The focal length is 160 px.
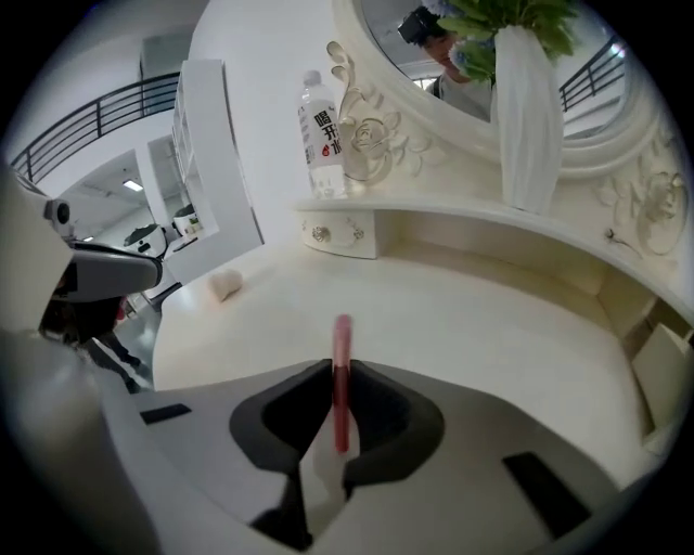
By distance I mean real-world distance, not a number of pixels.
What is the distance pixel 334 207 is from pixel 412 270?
0.461ft

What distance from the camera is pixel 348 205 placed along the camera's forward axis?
0.210 m

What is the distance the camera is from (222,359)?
0.126m

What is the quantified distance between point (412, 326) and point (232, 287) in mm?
236

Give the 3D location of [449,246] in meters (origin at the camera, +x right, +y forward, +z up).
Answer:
(0.180, 0.248, 0.056)

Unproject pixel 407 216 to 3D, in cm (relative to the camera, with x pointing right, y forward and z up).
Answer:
(11.3, 27.1, 11.3)

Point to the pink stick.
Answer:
(342, 336)

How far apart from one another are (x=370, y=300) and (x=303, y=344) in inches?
3.18

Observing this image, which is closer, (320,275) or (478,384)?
(478,384)

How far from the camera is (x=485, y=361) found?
9.6 centimetres

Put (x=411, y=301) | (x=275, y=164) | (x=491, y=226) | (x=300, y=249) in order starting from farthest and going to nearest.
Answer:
(x=275, y=164) > (x=300, y=249) > (x=491, y=226) > (x=411, y=301)

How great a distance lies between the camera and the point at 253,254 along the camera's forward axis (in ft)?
1.124

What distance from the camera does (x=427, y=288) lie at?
175mm

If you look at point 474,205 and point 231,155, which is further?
point 231,155

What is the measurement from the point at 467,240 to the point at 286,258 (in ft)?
1.026

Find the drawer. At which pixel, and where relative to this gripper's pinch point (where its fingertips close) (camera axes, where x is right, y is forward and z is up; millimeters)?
[337,232], offset (-3, 140, 126)

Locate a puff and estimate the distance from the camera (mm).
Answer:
(227, 284), 202 mm

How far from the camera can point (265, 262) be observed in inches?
11.41

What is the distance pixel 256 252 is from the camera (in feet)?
1.149

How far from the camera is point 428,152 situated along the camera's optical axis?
0.201m
